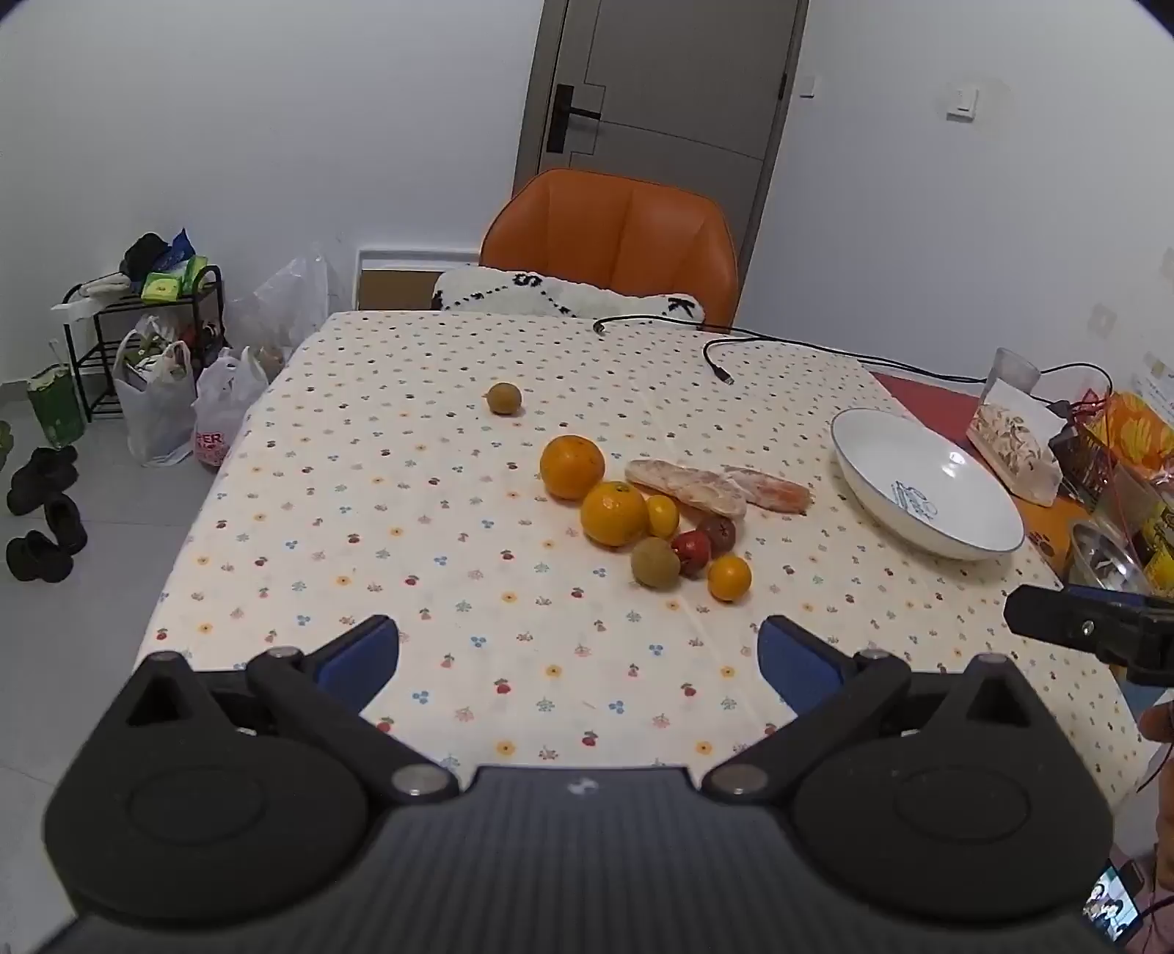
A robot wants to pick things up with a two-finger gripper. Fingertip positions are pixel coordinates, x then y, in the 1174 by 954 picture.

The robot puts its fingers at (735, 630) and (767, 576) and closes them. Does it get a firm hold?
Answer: No

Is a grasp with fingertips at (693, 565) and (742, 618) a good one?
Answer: No

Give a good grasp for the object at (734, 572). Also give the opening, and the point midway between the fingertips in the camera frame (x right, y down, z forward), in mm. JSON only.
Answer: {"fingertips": [[697, 604], [758, 580]], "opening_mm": 49, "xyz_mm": [84, 58, 303]}

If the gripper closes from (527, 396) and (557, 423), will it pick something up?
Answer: No

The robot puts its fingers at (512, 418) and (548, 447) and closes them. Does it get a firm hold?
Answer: No

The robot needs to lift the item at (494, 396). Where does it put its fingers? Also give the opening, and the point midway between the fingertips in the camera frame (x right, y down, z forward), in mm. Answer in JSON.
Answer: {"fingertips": [[469, 402], [538, 409]], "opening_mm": 56, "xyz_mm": [-63, -67, 430]}

